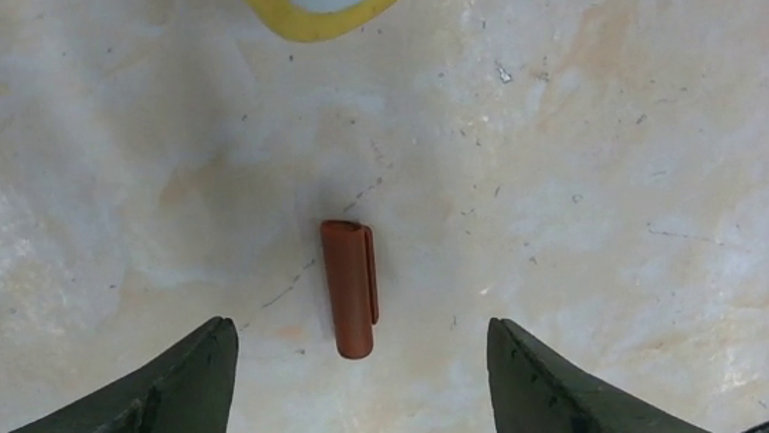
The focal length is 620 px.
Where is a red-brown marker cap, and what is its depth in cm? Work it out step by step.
Position in the image: (349, 287)
Endpoints: (330, 291), (376, 285)
Apparent span = sqrt((376 - 330)^2 + (291 - 285)^2) = 46 px
True span ≈ 1.3 cm
Depth = focal length * true span / apparent span = 620 * 1.3 / 46 = 17.5 cm
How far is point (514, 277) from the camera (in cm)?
19.1
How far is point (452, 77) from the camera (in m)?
0.16
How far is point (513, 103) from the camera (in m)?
0.17
